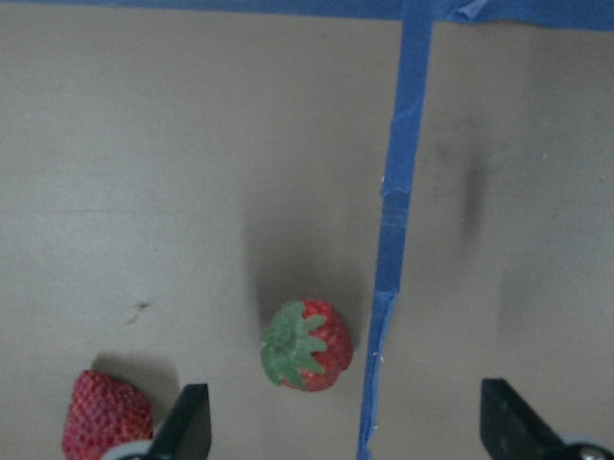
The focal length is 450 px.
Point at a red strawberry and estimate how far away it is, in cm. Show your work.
Location: (305, 354)
Endpoints: (307, 300), (307, 390)
Span in pixels = 390 - 300 = 90 px
True span ≈ 3.0 cm
Depth = focal length · true span / span in pixels = 450 · 3.0 / 90 = 15.0 cm
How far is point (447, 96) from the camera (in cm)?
15.2
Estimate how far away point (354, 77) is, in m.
0.149
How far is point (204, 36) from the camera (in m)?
0.144
